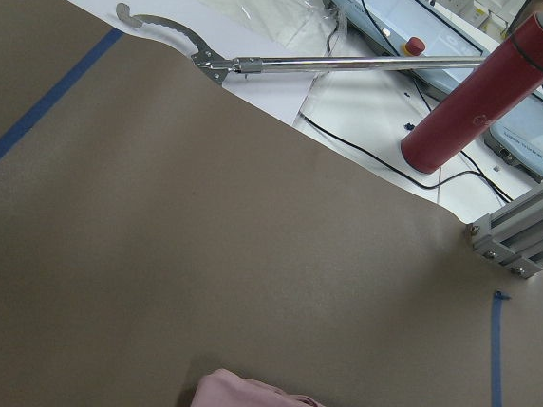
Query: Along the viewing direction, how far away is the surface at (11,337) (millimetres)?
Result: About 230 millimetres from the camera.
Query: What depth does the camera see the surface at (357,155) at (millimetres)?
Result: Around 576 millimetres.
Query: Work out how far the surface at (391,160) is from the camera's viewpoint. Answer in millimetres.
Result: The surface at (391,160) sits about 601 millimetres away.
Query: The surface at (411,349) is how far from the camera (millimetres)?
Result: Depth: 328 millimetres.
